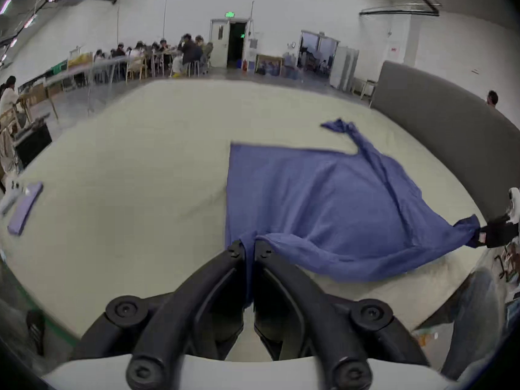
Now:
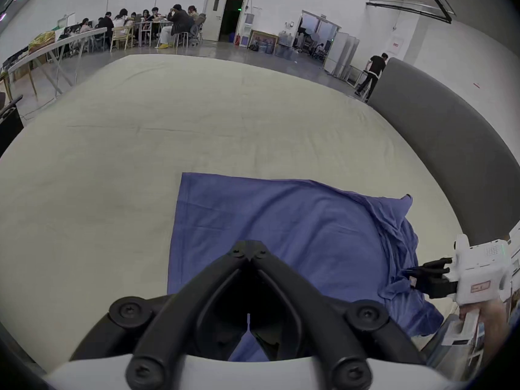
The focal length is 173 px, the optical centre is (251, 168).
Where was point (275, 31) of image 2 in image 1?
[279, 53]
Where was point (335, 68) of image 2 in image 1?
[340, 82]
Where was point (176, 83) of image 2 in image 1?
[208, 98]
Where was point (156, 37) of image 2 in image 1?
[168, 67]
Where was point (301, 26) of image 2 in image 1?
[303, 45]
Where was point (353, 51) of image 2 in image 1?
[354, 63]
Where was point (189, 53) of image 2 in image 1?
[202, 79]
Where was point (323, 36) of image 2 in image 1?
[324, 52]
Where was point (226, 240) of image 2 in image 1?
[271, 181]
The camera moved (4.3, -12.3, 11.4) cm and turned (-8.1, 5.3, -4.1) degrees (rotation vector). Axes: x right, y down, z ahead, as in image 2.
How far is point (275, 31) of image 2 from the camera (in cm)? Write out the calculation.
Match in image 1: (279, 53)
Lens distortion: too large to triangulate
Depth by eye: about 518.7 cm
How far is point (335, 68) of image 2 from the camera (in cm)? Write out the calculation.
Match in image 1: (340, 82)
Lens distortion: too large to triangulate
Depth by eye: about 539.9 cm
